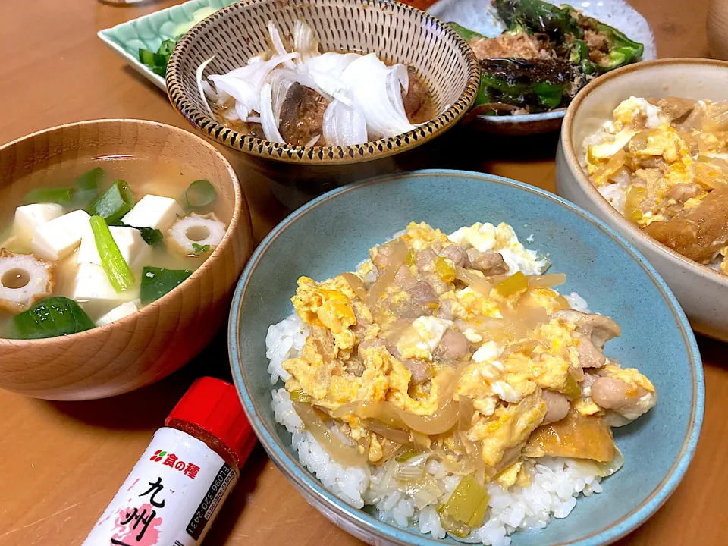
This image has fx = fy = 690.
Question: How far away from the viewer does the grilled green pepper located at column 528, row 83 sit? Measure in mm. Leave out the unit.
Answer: 407

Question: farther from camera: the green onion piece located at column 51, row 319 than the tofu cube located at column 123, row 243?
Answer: No.

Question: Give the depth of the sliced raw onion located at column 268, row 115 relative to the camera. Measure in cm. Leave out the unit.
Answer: 34.4

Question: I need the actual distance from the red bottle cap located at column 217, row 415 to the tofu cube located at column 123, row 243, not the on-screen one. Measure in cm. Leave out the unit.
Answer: 8.6

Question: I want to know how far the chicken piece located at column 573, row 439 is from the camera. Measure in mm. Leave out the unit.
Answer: 253

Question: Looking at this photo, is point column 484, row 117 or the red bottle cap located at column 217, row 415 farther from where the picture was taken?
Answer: point column 484, row 117

